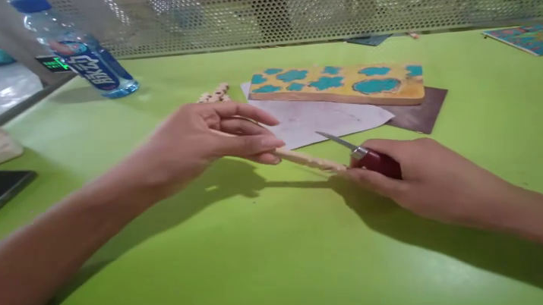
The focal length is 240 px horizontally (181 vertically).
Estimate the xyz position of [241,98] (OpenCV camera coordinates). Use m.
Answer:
(-0.051, -0.127, 0.418)

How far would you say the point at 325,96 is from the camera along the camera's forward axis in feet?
1.17

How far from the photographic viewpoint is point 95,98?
1.698ft

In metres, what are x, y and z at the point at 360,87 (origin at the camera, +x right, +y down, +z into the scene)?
(0.141, -0.136, 0.352)

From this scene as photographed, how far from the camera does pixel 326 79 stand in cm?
38.0

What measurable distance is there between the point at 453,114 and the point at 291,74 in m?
0.27

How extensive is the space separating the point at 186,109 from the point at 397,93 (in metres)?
0.29

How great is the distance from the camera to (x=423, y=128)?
29.0cm

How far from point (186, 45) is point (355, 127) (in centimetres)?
54.7

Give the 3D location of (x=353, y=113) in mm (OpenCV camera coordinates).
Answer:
(119, -75, 330)

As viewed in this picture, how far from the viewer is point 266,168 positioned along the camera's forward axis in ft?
0.97

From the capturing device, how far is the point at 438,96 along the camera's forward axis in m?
0.33

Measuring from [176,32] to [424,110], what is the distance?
0.62 m

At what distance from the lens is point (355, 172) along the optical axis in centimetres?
22.1

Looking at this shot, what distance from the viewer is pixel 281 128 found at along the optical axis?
1.089ft

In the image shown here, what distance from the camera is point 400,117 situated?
12.18 inches

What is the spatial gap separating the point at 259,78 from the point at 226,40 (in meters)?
0.29
